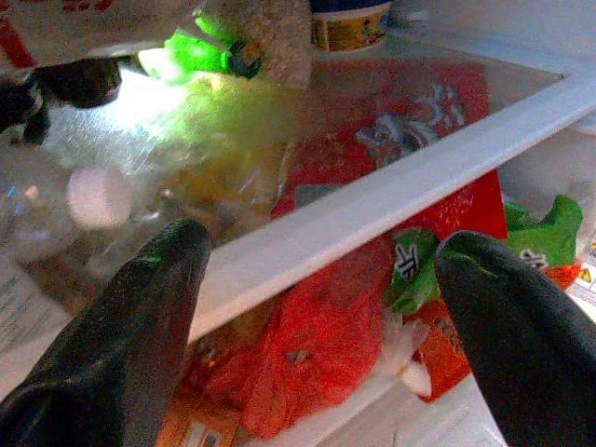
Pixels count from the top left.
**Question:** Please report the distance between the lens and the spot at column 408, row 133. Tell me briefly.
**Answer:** It's 28.9 cm away.

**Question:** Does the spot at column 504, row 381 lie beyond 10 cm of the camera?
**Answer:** Nope

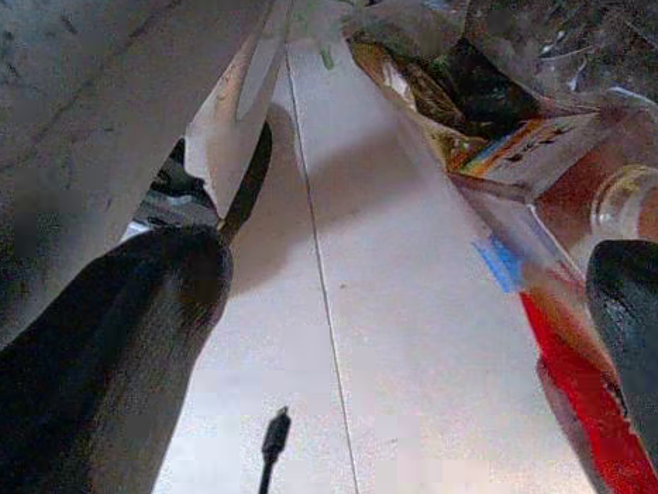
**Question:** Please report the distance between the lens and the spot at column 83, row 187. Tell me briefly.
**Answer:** It's 9.1 cm away.

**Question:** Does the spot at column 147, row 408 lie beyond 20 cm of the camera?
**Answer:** Nope

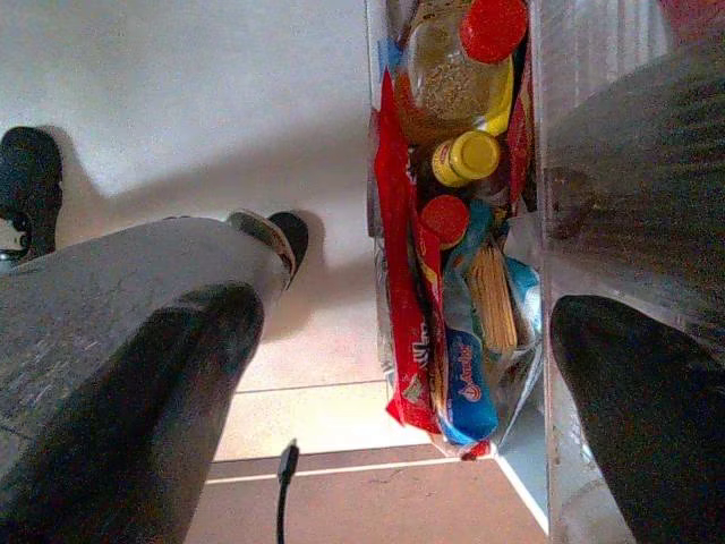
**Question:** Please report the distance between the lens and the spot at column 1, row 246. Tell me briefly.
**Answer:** It's 54.2 cm away.

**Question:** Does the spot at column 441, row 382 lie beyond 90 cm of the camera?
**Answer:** Nope

